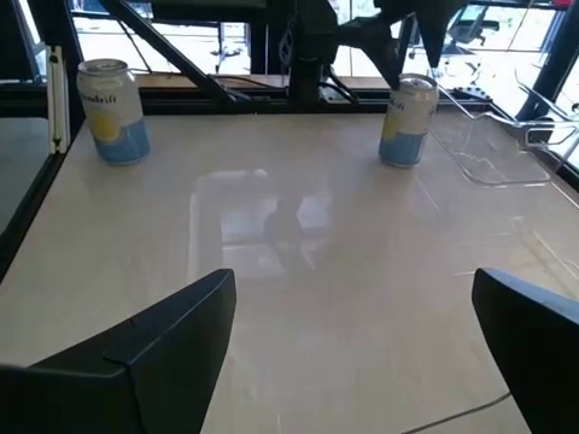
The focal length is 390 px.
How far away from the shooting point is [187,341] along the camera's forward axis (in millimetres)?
79

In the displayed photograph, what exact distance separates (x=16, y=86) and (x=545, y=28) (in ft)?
12.284

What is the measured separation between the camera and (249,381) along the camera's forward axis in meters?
0.320

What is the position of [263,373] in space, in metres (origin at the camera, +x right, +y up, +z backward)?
(-0.021, -0.129, -0.326)

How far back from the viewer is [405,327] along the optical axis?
363mm

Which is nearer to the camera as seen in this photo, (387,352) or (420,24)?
(387,352)

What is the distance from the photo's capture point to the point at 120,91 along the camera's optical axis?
0.491 m

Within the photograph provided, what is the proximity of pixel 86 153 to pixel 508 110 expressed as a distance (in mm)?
737

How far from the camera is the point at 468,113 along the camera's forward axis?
28.79 inches

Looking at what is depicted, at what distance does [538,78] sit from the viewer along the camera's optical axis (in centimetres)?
262.5

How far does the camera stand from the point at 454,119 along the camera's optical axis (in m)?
0.715

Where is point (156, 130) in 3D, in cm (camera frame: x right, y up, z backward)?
(-20.4, 13.3, -62.3)

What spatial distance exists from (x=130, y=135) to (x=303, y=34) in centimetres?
29.6

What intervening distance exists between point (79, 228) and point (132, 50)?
1.412 feet

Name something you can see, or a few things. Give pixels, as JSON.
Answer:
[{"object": "empty clear bin", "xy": [496, 144]}]

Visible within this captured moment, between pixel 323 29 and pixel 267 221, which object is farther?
pixel 323 29

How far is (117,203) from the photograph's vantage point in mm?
486

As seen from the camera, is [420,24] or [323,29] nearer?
[420,24]
